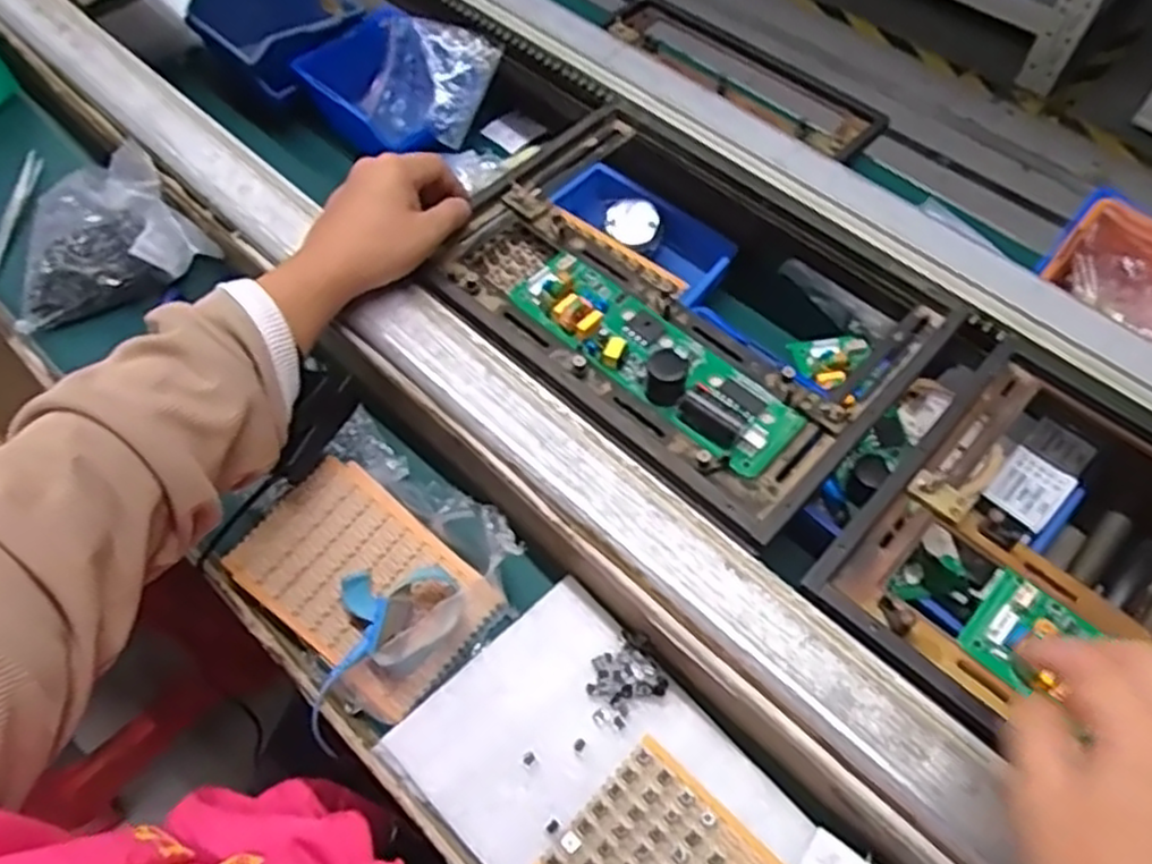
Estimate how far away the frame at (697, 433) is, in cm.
52.8
